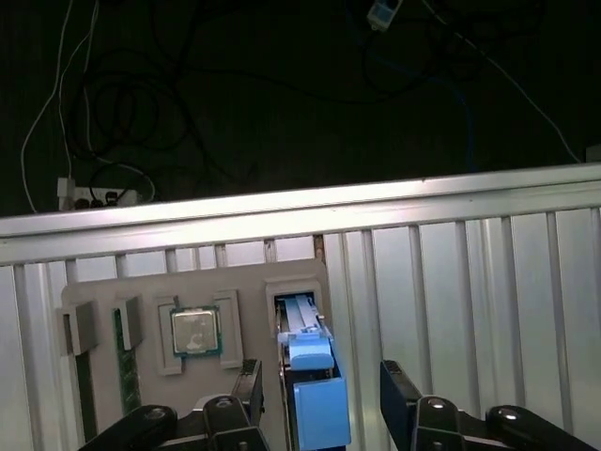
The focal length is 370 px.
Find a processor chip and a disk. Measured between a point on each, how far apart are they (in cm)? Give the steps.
Processor chip: pixel (195, 331), depth: about 27.7 cm
Disk: pixel (319, 409), depth: about 14.3 cm
Difference across the image: about 8.6 cm
Depth difference = 27.7 - 14.3 = 13.4 cm
Total distance = sqrt(difference across the image^2 + depth difference^2) = sqrt(8.6^2 + 13.4^2) = 15.9 cm
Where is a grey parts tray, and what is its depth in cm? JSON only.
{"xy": [245, 283], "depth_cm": 29.1}
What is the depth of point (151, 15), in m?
1.103
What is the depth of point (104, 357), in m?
0.286
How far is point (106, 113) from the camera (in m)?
1.107
